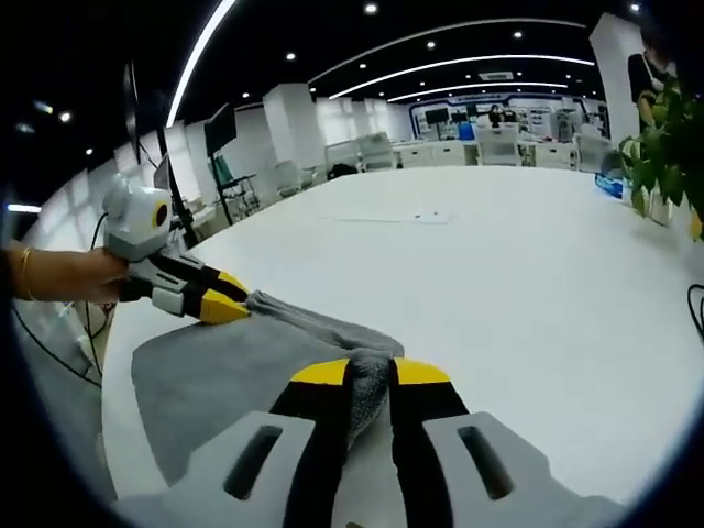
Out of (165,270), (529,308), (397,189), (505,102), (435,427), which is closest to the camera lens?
(435,427)

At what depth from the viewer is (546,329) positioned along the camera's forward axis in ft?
0.448

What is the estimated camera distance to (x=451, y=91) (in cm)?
507.1

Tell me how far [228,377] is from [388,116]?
7.264 metres

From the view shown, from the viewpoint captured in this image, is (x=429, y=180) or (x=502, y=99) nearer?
(x=429, y=180)

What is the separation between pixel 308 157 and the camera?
421.8 centimetres

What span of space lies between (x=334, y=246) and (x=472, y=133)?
324.6 cm

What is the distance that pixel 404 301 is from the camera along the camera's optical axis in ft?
0.709

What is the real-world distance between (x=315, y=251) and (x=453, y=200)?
0.297 meters

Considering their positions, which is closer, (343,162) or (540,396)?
(540,396)

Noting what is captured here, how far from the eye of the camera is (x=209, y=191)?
3.901 m

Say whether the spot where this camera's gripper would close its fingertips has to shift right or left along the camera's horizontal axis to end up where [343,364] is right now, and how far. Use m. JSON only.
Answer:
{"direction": "left", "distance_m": 0.021}

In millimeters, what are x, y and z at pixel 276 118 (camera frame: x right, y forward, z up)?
(-1740, 3815, 2777)

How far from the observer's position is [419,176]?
74.9 cm

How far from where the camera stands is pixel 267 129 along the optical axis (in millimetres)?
4490

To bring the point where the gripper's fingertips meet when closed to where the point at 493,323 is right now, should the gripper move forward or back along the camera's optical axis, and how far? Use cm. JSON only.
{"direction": "forward", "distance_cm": 3.5}

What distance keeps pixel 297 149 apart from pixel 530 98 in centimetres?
638.6

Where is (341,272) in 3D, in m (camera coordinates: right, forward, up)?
(-0.028, 0.293, -0.018)

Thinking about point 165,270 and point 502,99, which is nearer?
point 165,270

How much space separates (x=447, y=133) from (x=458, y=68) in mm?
1928

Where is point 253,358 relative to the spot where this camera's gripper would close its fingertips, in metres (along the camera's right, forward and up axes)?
(-0.095, 0.022, -0.020)

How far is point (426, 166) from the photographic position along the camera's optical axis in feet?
8.360

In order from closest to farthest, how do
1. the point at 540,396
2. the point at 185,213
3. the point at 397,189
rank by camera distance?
the point at 540,396 < the point at 397,189 < the point at 185,213

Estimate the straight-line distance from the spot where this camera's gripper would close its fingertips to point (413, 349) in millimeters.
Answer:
47

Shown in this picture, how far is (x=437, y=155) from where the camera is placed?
2.408 metres

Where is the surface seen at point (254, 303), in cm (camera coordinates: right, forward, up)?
(-11.0, 21.4, -4.6)

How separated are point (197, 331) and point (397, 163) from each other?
9.719 feet
